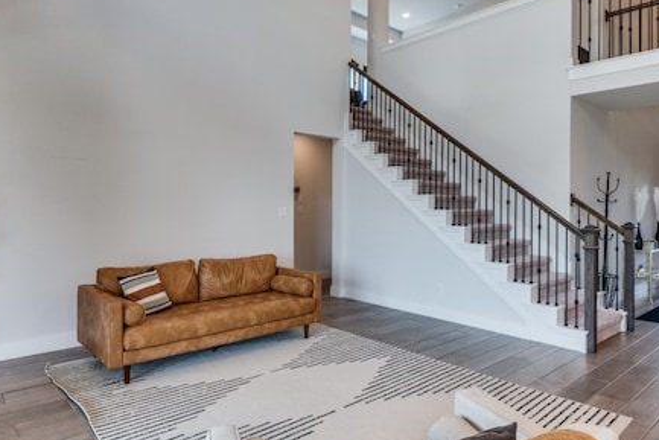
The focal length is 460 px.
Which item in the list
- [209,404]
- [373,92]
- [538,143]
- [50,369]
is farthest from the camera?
[373,92]

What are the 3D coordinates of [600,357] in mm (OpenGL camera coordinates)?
(2408, -1212, -4141)

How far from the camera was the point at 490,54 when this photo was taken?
20.0ft

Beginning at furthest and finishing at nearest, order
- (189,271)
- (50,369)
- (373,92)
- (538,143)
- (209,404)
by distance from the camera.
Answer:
1. (373,92)
2. (538,143)
3. (189,271)
4. (50,369)
5. (209,404)

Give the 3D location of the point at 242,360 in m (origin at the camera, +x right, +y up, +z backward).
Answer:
(-0.76, -1.22, -4.02)

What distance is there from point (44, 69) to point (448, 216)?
14.3 feet

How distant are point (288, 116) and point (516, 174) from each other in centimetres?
306

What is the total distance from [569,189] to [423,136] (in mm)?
2260

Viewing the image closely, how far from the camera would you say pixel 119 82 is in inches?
178

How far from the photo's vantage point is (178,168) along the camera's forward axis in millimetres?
4951

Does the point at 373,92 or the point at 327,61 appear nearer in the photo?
the point at 327,61

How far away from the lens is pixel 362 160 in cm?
631

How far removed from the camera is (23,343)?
4.10m

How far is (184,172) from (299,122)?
1.79 metres

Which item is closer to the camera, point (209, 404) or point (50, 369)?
point (209, 404)

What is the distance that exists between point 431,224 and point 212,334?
2.85 m

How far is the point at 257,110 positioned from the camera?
5.61 metres

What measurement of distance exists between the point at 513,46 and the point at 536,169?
5.37 feet

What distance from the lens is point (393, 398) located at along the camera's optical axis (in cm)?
325

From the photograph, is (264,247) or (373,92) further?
(373,92)

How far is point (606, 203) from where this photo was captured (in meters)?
6.11

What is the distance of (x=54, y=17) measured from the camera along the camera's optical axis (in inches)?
162

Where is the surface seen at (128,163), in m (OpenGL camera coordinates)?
(-2.04, 0.58, -4.59)
